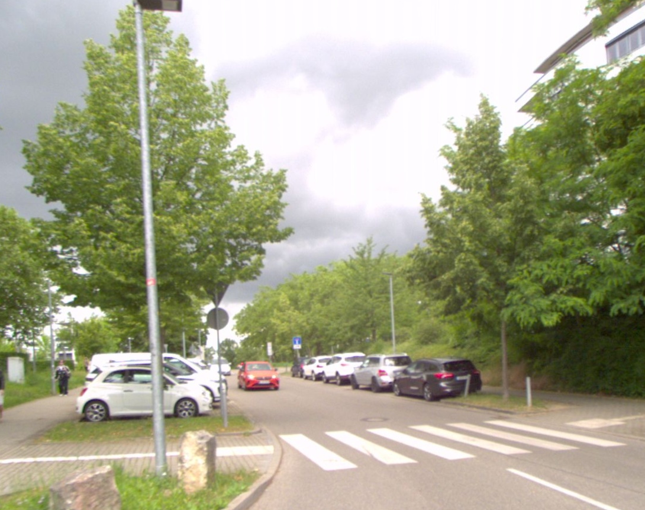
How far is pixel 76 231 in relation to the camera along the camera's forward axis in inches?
405

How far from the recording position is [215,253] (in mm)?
11604

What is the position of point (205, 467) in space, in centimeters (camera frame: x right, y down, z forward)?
(-134, 242, 589)

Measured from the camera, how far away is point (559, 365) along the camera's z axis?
17.7m

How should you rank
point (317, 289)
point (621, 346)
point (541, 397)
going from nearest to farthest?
point (621, 346), point (541, 397), point (317, 289)

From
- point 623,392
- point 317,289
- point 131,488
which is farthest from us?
point 317,289

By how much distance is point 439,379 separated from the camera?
56.7 feet

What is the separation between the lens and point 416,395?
18771 millimetres

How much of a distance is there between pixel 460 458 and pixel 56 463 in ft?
22.3

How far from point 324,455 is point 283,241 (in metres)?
5.32

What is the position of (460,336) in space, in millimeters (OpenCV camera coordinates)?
(7308, 4253, 27805)

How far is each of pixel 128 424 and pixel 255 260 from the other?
20.6 feet

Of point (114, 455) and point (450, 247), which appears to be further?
point (450, 247)

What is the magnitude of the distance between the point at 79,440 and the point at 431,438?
7.44 metres

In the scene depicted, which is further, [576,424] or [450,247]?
[450,247]

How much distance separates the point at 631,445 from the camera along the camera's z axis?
9276 mm

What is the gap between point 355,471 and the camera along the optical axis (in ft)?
25.5

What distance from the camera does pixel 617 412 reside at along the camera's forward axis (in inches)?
502

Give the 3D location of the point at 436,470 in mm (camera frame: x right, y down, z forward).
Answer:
(1773, 3281, 7772)

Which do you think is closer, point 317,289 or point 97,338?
point 97,338

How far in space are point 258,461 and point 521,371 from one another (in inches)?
568

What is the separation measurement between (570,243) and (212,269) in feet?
30.0

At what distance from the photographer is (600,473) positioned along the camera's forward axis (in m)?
7.30
